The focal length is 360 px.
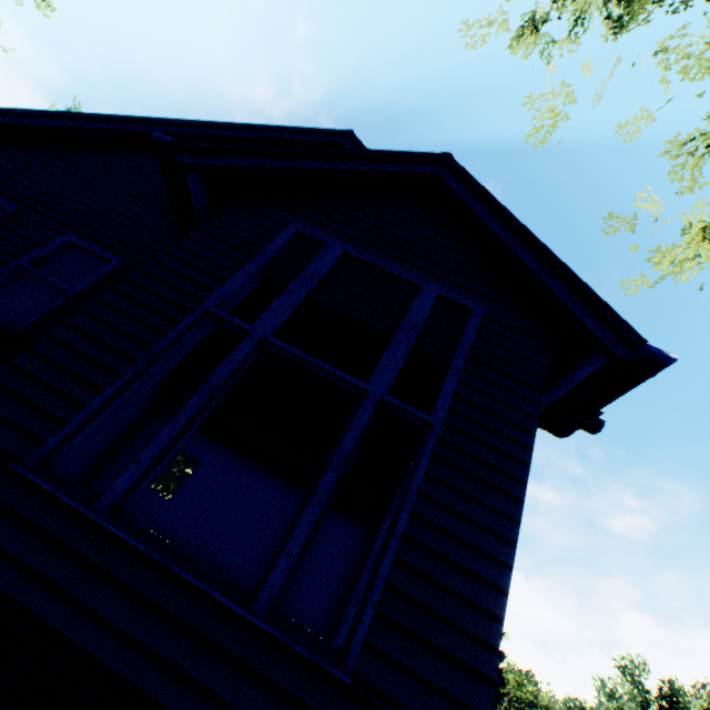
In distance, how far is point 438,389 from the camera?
11570mm

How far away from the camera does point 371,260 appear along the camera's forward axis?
4.23 meters

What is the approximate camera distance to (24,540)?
7.16 ft

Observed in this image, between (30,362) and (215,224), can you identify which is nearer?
(30,362)

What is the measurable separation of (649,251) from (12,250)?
1408cm

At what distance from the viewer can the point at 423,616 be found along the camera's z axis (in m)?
2.28

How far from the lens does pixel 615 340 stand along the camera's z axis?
3.31 metres

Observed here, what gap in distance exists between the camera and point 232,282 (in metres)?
3.67

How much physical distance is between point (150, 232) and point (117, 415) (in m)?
3.11

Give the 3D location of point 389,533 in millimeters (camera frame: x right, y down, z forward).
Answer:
(253, 1291, 2574)

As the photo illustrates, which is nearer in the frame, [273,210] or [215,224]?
[215,224]

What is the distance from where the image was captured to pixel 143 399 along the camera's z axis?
43.6 ft

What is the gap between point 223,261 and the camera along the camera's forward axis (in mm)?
3842

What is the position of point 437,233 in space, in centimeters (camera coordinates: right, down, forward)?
(111, -163, 477)

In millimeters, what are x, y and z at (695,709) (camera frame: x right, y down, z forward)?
(47502, 49516, 49594)

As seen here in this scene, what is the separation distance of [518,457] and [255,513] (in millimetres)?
11727

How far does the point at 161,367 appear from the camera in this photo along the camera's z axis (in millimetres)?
4293

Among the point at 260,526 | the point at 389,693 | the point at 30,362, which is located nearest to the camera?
the point at 389,693

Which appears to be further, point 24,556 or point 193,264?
point 193,264

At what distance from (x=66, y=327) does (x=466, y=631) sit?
3.88 meters

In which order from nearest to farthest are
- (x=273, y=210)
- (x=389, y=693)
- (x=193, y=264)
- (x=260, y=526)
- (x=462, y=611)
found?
1. (x=389, y=693)
2. (x=462, y=611)
3. (x=193, y=264)
4. (x=273, y=210)
5. (x=260, y=526)

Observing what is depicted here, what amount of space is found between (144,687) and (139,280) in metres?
3.15

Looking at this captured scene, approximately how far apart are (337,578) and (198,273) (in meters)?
11.7
